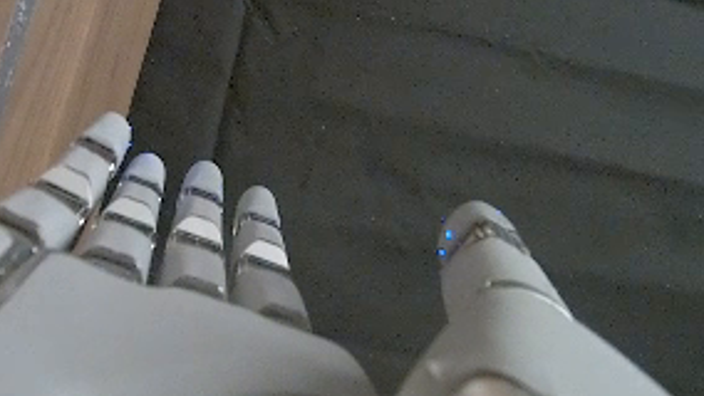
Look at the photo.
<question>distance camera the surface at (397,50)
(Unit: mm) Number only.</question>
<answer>539</answer>
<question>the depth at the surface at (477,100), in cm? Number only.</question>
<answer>55.8</answer>
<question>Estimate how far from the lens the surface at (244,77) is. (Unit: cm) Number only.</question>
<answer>50.4</answer>
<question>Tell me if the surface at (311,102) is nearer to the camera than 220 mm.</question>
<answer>No.</answer>
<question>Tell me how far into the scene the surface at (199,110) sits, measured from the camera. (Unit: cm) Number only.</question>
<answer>49.3</answer>
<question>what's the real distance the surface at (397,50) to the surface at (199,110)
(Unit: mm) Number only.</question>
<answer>197</answer>
